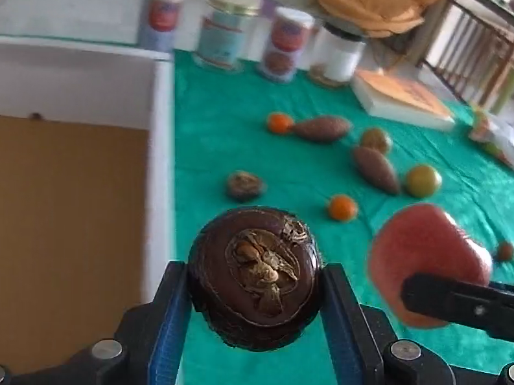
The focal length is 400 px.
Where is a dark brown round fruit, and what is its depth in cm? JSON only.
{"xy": [252, 257], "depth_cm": 11.0}
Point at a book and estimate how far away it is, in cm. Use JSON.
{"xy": [400, 99], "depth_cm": 71.7}
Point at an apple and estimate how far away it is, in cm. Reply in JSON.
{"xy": [421, 240], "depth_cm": 19.1}
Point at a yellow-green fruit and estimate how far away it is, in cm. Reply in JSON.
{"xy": [421, 178], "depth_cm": 52.3}
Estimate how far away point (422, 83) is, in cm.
230.0
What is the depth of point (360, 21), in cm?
195.8
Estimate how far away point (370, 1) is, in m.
2.214
